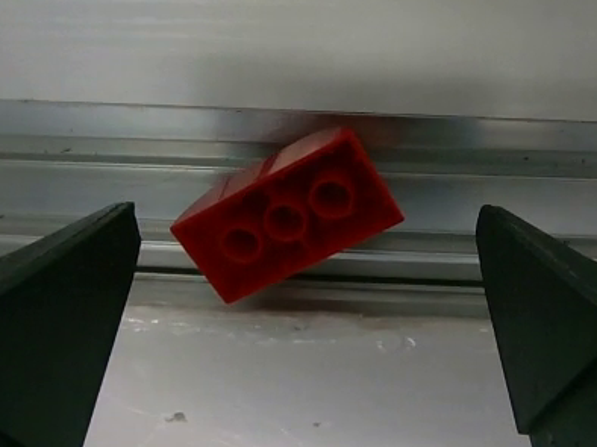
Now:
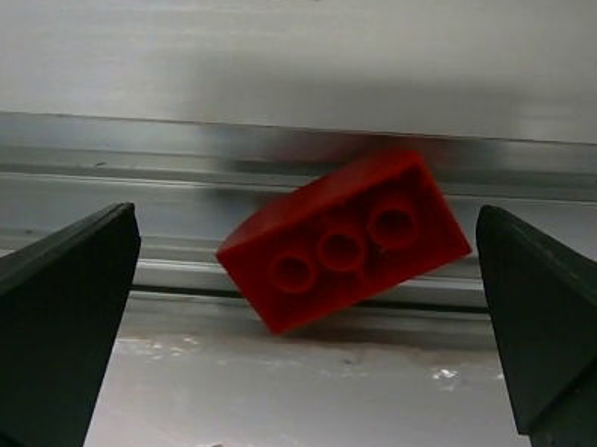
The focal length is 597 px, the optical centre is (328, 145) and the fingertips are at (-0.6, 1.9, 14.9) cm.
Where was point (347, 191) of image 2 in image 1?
[287, 165]
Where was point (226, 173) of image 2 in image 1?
[182, 153]
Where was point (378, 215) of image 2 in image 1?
[317, 188]
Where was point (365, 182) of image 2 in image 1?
[304, 157]
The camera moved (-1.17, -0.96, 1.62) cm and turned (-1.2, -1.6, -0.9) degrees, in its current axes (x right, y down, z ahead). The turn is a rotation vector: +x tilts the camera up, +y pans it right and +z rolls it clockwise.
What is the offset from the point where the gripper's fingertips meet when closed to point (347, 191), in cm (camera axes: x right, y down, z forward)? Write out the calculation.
In image 1: (287, 165)
Lens distortion: small
Without the rotation = (287, 165) rotated by (1.2, 1.6, 0.9) degrees = (304, 152)
Disparity in x = 304 - 347 = -43 px
Pixels from centre = 304 - 328 = -24 px
Depth = (focal length * move right - pixels from centre * move ahead) / disparity = (597 * (-1.17) - (-24) * 1.62) / (-43) = (-698.49 - (-38.88)) / (-43) = -659.61 / (-43) = 15.3 cm
Right of the camera = (x - centre x) * depth / focal length = (347 - 328) * 15.3 / 597 = 0.5 cm
Down from the camera = (y - centre y) * depth / focal length = (191 - 145) * 15.3 / 597 = 1.2 cm
Offset = (right, down, depth) - fingertips = (0.5, 1.2, 15.3) - (-0.6, 1.9, 14.9) = (1.1, -0.7, 0.4) cm
Between the fingers? maybe
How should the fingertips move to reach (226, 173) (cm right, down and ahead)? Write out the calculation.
In image 1: (182, 153)
Lens distortion: small
Without the rotation = (182, 153) rotated by (1.2, 1.6, 0.9) degrees = (200, 138)
Disparity in y = 138 - 173 = -35 px
Pixels from centre = 138 - 145 = -7 px
Depth = (focal length * move down - pixels from centre * move ahead) / disparity = (597 * (-0.96) - (-7) * 1.62) / (-35) = (-573.12 - (-11.34)) / (-35) = -561.78 / (-35) = 16.1 cm
Right of the camera = (x - centre x) * depth / focal length = (226 - 328) * 16.1 / 597 = -2.8 cm
Down from the camera = (y - centre y) * depth / focal length = (173 - 145) * 16.1 / 597 = 0.8 cm
Offset = (right, down, depth) - fingertips = (-2.8, 0.8, 16.1) - (-0.6, 1.9, 14.9) = (-2.2, -1.1, 1.2) cm
Between the fingers? no
